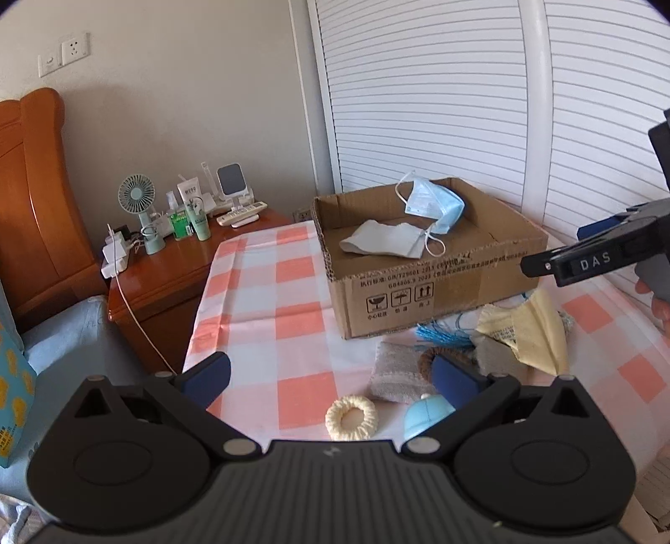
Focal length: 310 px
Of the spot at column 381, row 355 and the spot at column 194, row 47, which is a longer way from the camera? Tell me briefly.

The spot at column 194, row 47.

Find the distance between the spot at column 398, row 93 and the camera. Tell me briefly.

Roughly 69.1 cm from the viewpoint.

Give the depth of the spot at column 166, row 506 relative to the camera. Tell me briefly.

That's 3.8 cm.

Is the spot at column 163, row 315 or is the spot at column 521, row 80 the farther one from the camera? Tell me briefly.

That's the spot at column 163, row 315.

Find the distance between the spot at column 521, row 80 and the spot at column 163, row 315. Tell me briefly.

Around 86.5 cm.

